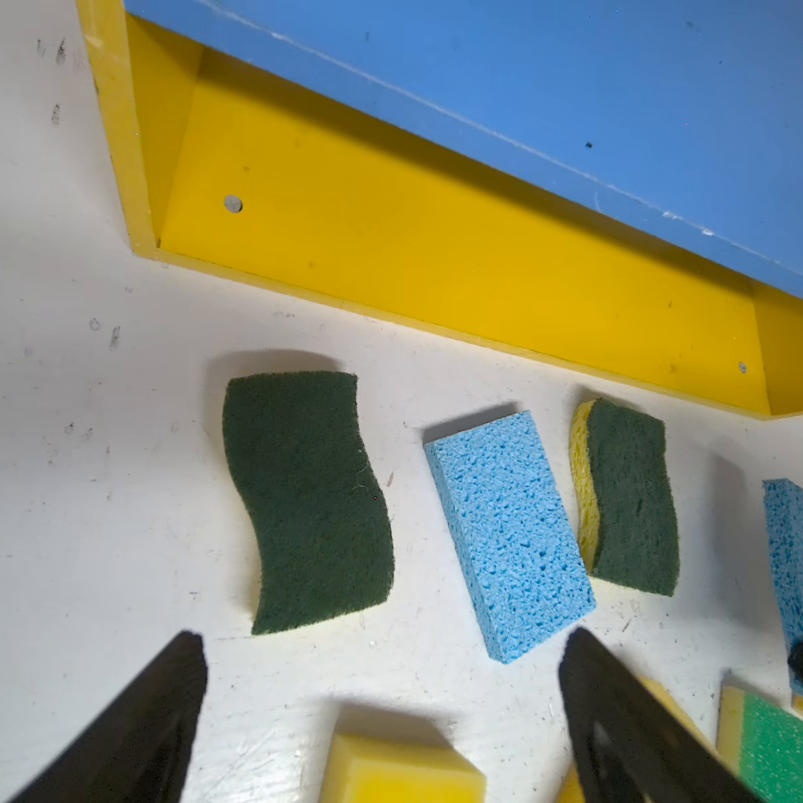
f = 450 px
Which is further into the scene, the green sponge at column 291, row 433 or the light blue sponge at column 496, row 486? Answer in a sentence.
The light blue sponge lies farther out.
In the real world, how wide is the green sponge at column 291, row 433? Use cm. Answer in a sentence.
I'd say 6 cm.
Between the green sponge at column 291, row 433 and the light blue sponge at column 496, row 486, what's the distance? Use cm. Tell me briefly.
About 13 cm, straight-line.
